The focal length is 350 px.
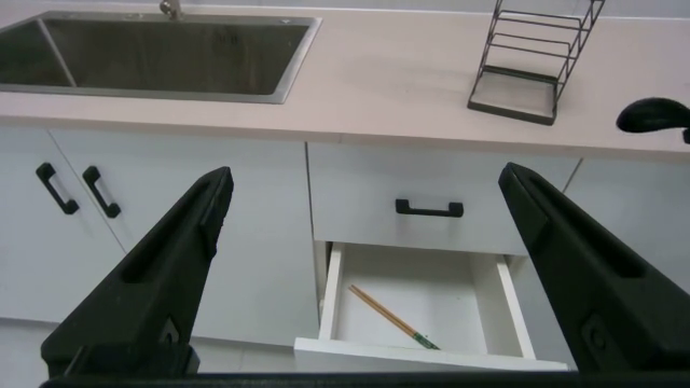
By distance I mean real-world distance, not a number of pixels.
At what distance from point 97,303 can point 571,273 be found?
4.40 inches

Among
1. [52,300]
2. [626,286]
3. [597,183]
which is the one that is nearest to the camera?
[626,286]

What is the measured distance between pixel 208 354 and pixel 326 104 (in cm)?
75.9

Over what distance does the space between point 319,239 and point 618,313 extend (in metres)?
0.54

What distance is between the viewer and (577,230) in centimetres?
9.8

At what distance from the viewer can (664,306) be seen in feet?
0.24

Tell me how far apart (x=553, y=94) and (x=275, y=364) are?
85.6 centimetres

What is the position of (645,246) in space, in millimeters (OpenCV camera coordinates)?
(475, 74, 577)

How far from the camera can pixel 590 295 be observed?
85 millimetres

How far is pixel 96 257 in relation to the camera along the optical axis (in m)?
0.68

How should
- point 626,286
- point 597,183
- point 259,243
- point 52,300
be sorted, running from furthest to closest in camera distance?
point 52,300
point 259,243
point 597,183
point 626,286

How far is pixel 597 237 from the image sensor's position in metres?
0.09

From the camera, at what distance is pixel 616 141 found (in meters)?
0.45

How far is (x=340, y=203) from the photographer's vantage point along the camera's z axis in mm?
544

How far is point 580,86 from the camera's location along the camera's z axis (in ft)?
1.89

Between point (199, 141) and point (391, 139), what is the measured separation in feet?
0.85

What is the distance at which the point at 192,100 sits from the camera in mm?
503

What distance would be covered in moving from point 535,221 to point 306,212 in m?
0.47

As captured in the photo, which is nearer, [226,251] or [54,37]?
[226,251]

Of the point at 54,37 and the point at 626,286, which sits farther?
the point at 54,37

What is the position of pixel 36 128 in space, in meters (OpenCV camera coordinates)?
(-0.435, -0.099, 0.493)

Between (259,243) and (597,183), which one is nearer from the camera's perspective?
(597,183)

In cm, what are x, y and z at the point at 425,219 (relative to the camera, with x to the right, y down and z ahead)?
(11.9, 3.0, 55.7)
